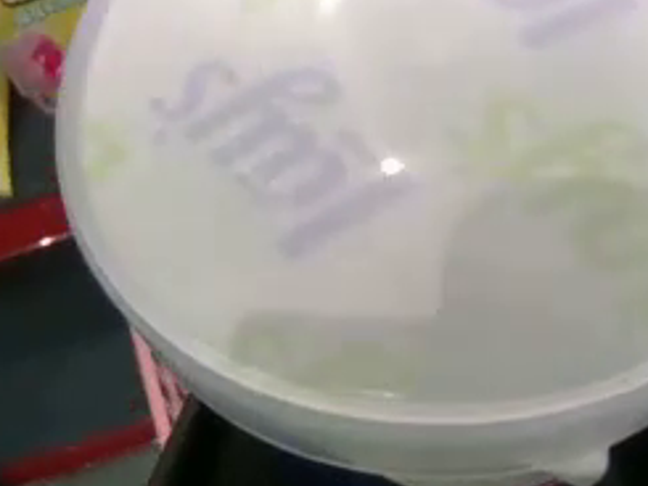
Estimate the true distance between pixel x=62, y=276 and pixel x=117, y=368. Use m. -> 0.151 meters
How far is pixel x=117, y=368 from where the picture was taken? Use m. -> 1.090 meters
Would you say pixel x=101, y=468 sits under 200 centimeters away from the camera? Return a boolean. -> True
